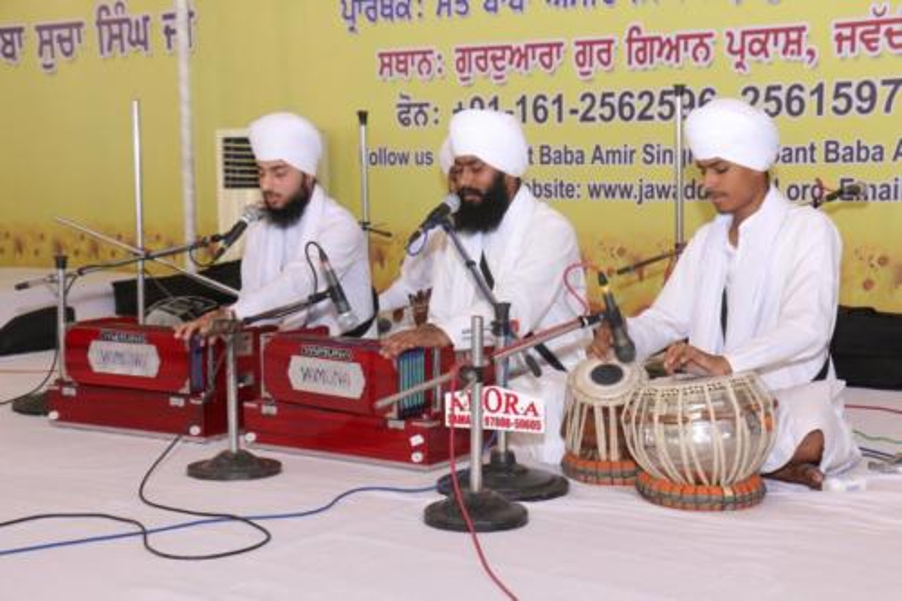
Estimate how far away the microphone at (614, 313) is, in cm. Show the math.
Opposite edges: (597, 272), (629, 363)
Real size across the view: about 21.4 cm
Apparent size = sqrt((629 - 597)^2 + (363 - 272)^2) = 96 px
Focal length: about 1380 px
Depth = focal length * real size / apparent size = 1380 * 21.4 / 96 = 307.6 cm
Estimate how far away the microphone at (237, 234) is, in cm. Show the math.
Opposite edges: (262, 208), (210, 261)
Real size across the view: about 24.0 cm
Apparent size = sqrt((262 - 210)^2 + (261 - 208)^2) = 74 px
Depth = focal length * real size / apparent size = 1380 * 24.0 / 74 = 447.6 cm
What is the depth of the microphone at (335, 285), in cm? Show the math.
Opposite edges: (318, 246), (355, 328)
Real size across the view: about 24.7 cm
Apparent size = sqrt((355 - 318)^2 + (328 - 246)^2) = 90 px
Depth = focal length * real size / apparent size = 1380 * 24.7 / 90 = 378.7 cm
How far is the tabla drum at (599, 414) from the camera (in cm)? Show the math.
Opposite edges: (611, 360), (598, 485)
Real size across the view: about 34.1 cm
Apparent size = sqrt((611 - 598)^2 + (485 - 360)^2) = 126 px
Depth = focal length * real size / apparent size = 1380 * 34.1 / 126 = 373.5 cm
